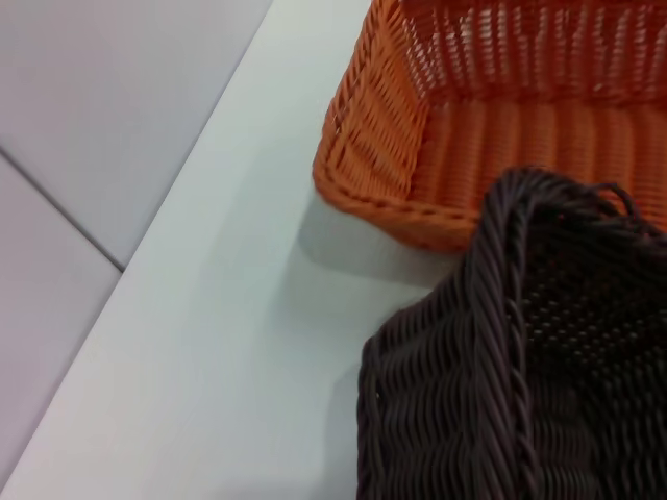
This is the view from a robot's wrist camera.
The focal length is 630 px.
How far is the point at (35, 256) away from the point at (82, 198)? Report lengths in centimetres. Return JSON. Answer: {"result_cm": 5.2}
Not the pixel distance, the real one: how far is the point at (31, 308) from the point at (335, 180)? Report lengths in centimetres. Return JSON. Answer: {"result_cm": 21.4}
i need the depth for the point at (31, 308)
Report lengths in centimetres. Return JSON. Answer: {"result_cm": 40.8}
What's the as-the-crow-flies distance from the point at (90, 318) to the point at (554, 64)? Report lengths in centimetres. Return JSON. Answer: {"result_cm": 38.3}
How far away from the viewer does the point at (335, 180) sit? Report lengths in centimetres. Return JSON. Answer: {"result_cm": 35.6}
